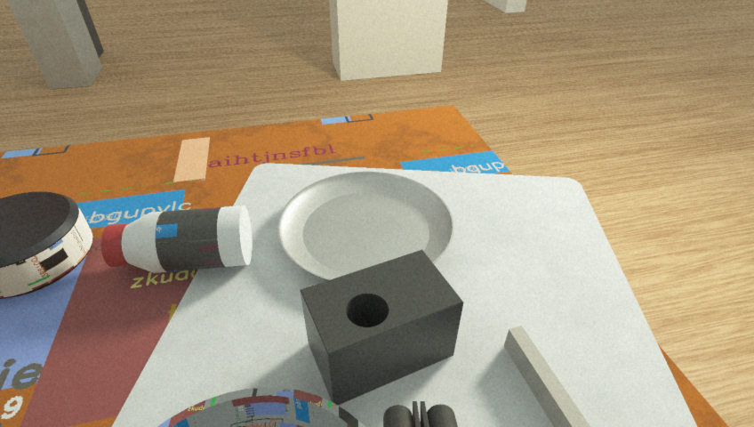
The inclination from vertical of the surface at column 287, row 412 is 15 degrees.
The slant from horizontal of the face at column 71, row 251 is 90 degrees.
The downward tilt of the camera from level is 39 degrees.
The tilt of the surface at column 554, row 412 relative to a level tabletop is 90 degrees.
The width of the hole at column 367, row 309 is 23 mm.
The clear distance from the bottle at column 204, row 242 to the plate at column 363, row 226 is 21 mm.
